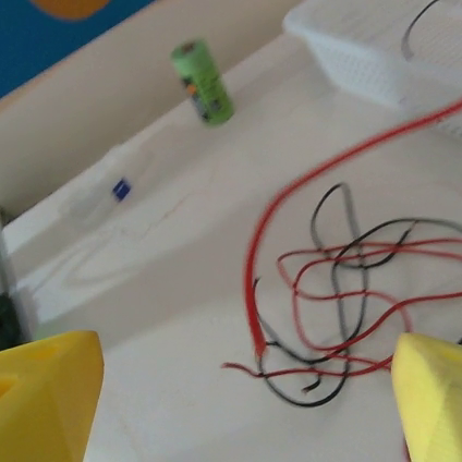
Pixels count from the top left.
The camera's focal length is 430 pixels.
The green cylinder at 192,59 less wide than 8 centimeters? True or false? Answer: True.
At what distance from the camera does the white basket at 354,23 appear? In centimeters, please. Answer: About 55.0 centimeters.
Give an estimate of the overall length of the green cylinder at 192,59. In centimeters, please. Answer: About 11.5 centimeters.
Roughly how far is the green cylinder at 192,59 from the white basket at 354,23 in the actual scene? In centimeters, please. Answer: About 21.4 centimeters.
